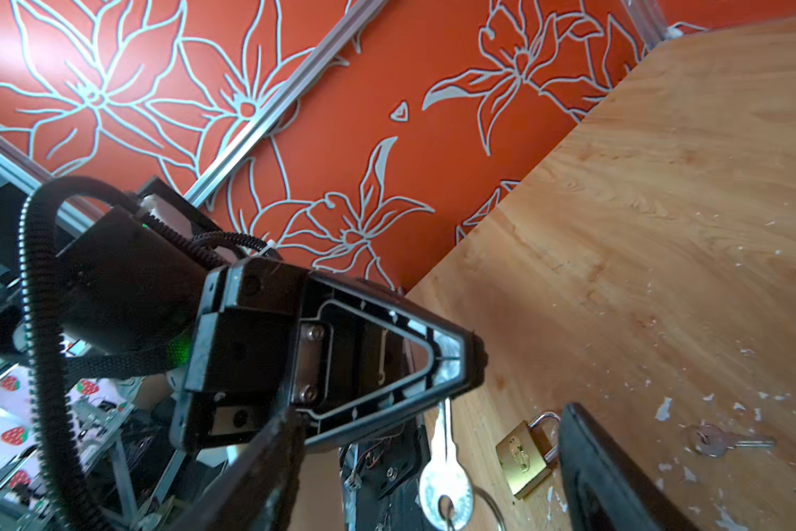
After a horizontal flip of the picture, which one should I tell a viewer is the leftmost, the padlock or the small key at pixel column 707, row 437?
the small key
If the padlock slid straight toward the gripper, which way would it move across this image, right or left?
left
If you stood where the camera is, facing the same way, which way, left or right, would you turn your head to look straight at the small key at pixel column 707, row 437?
right
